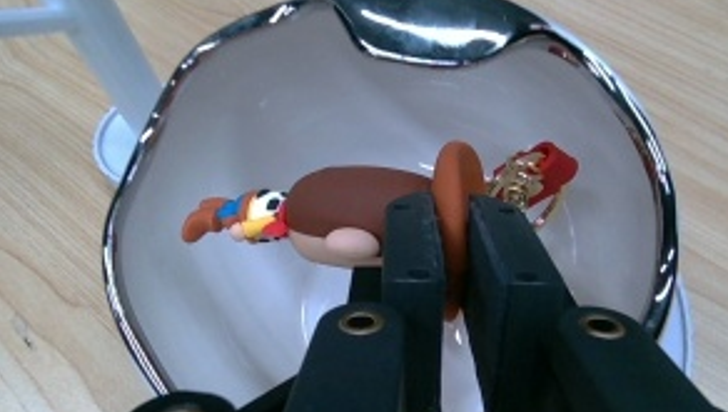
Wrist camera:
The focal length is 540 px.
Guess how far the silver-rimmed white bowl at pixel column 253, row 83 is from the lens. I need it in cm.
around 15.6 cm
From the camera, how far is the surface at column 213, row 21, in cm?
around 30.1 cm
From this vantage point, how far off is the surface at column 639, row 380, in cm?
around 5.8 cm
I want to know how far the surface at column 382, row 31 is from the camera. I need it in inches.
around 4.6 in
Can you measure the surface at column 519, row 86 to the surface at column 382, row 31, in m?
around 0.054 m
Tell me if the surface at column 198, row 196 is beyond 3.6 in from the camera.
yes
